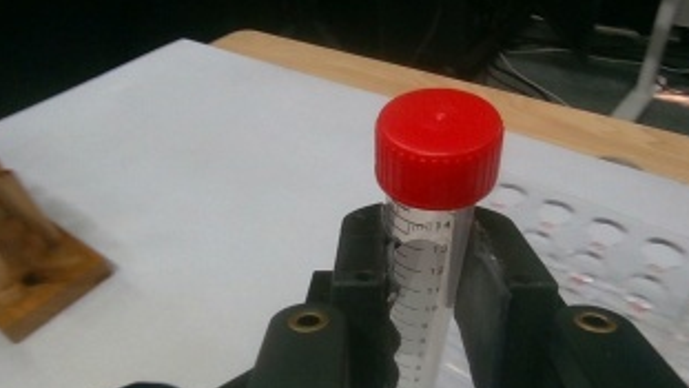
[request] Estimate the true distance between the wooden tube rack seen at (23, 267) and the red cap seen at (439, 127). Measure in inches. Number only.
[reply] 14
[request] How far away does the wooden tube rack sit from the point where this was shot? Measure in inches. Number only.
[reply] 12
